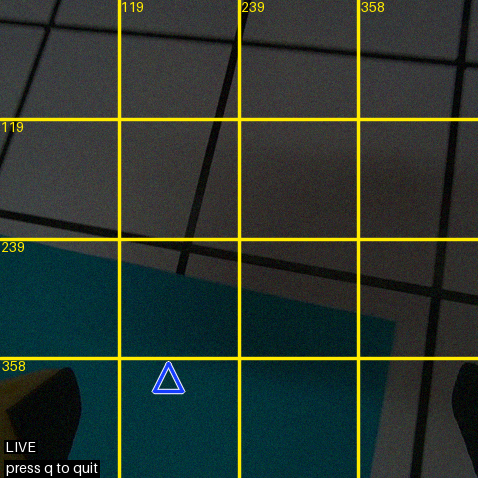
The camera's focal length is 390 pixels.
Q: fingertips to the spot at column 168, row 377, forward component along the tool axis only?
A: 2 inches
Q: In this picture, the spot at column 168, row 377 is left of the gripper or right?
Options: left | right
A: left
